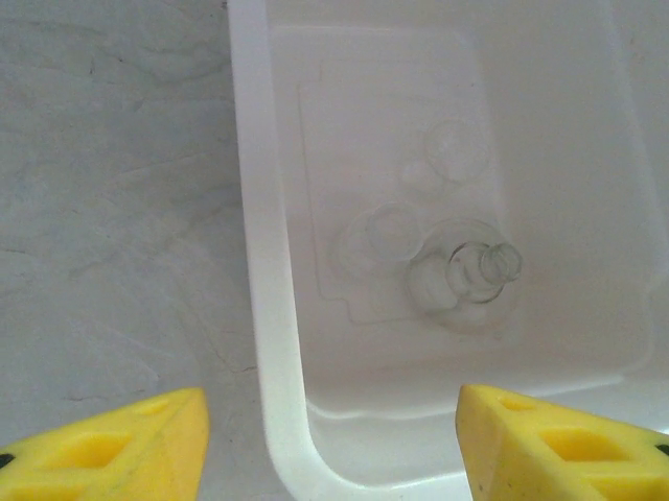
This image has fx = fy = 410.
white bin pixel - (261, 261)
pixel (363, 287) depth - 30.5 centimeters
